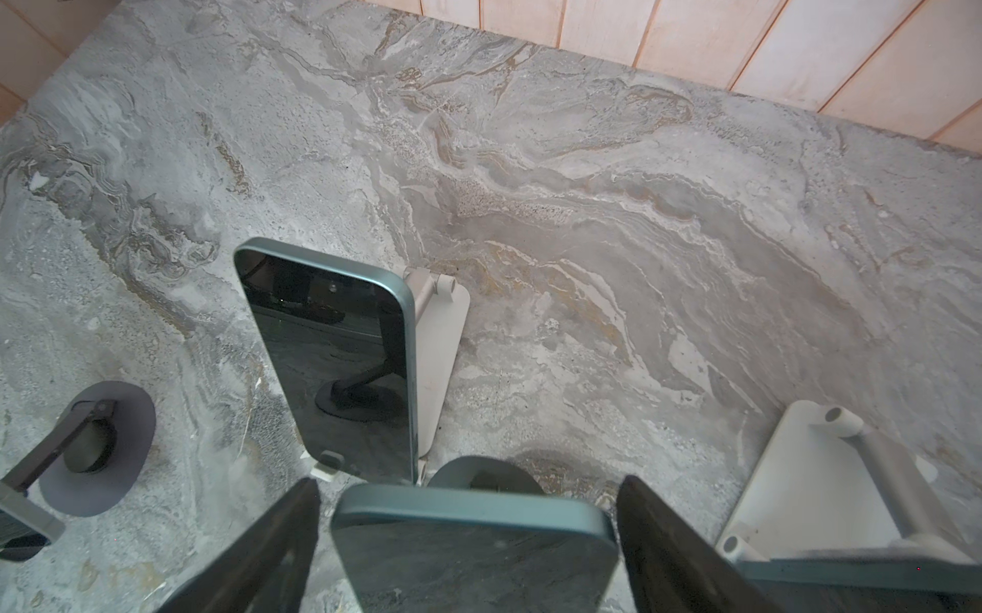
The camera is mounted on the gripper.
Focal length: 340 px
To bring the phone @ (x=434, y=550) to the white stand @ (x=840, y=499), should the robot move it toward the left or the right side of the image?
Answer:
Right.
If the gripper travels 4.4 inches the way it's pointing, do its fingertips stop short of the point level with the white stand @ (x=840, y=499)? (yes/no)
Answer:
No.
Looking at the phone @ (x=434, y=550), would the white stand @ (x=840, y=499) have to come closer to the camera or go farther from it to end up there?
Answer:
Closer.
